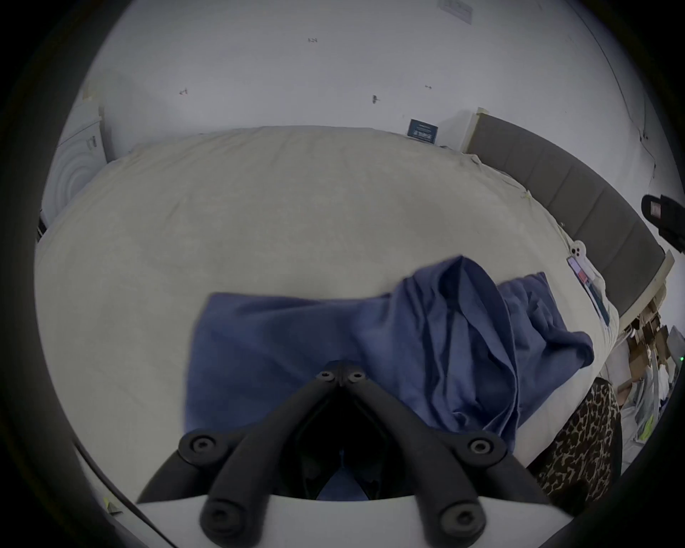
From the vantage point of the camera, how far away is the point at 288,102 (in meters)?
0.711

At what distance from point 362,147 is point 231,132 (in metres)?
0.545

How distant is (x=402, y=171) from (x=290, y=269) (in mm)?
370

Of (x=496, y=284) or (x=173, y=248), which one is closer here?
(x=173, y=248)

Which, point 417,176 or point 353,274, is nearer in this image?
point 353,274

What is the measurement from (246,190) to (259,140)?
0.355 meters

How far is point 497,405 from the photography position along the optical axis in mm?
107

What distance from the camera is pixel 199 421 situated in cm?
8.4

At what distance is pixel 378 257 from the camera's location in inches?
8.33

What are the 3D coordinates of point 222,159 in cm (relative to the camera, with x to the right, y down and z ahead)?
(-26.5, -25.3, 34.6)

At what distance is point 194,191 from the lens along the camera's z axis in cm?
25.2

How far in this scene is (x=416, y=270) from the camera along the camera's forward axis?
0.643 feet

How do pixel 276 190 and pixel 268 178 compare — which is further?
pixel 268 178

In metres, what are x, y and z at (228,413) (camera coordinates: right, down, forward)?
(-0.072, 0.088, 0.094)

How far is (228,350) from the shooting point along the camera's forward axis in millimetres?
120

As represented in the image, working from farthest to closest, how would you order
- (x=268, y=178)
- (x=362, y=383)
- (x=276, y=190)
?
(x=268, y=178)
(x=276, y=190)
(x=362, y=383)

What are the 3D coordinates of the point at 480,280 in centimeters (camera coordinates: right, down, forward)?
(14.1, 0.7, 17.8)

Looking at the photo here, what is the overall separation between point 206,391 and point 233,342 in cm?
4.1

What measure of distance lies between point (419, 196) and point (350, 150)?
0.822 ft

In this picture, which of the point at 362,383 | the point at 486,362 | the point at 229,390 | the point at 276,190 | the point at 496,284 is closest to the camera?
the point at 362,383

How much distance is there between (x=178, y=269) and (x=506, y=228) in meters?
0.550

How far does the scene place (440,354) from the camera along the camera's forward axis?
0.142m

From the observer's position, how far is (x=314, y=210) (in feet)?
0.814
